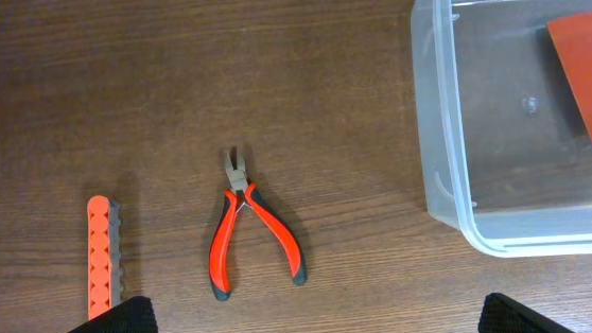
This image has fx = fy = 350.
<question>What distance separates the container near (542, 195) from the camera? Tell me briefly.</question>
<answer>The container is at a depth of 25.9 centimeters.</answer>
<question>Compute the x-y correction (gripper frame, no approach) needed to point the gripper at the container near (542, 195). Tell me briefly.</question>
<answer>Shift 16.9 centimeters to the right and 4.5 centimeters down.</answer>
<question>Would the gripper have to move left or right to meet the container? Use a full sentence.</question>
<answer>In the photo, the container is found to the right of the gripper.</answer>
